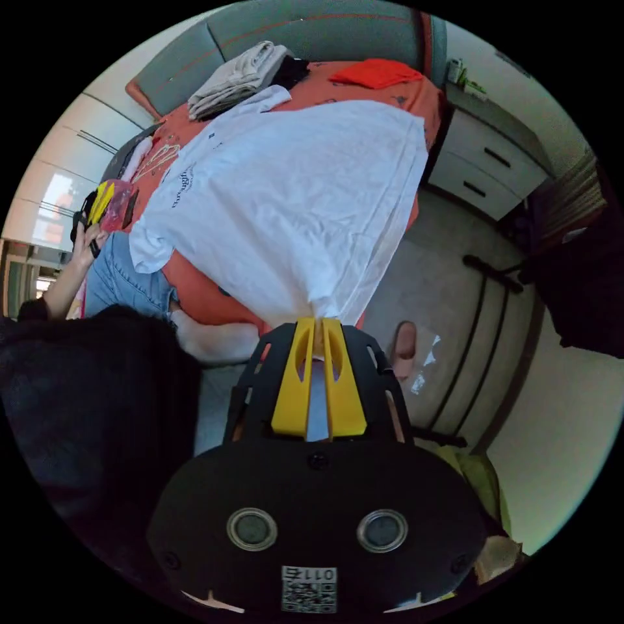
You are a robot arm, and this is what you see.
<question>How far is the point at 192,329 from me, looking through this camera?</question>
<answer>30.9 centimetres.</answer>
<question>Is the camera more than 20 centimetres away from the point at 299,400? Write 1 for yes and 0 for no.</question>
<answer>0</answer>
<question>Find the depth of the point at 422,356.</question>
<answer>70.9 centimetres or so.</answer>
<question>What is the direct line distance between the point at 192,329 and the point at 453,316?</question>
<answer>Looks like 94.8 centimetres.</answer>
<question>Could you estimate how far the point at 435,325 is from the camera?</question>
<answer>Approximately 70.5 centimetres.</answer>
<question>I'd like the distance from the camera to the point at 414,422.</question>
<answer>Somewhere near 70.6 centimetres.</answer>
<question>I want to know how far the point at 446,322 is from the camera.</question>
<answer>Approximately 69.8 centimetres.</answer>
